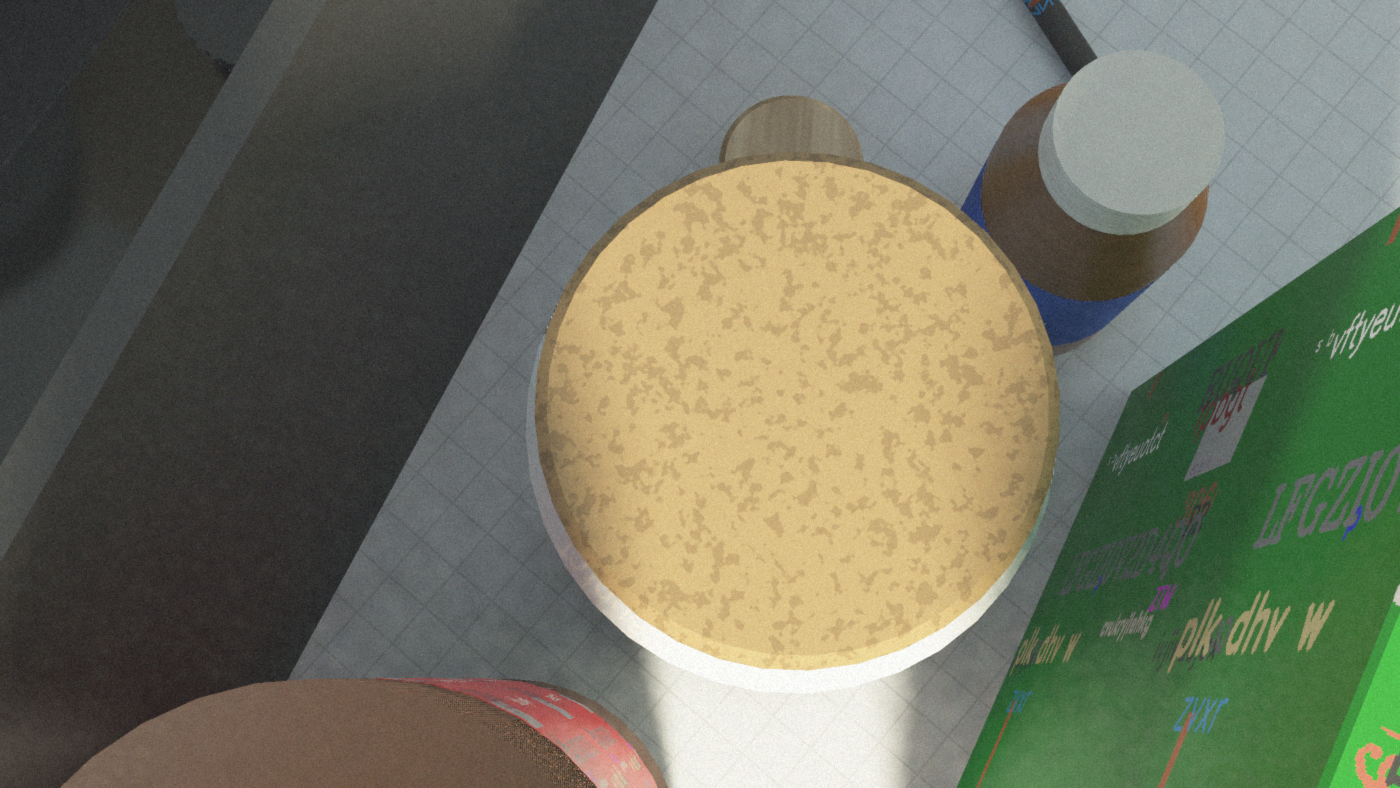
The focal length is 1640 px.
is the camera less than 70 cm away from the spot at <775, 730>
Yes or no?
yes

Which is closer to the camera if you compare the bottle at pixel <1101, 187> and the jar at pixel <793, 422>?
The jar, I think.

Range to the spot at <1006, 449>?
The camera is 23.3 cm from the spot at <1006, 449>.

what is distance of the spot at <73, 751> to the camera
25.9 cm, roughly.

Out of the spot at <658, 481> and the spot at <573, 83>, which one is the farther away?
I'd go with the spot at <573, 83>.

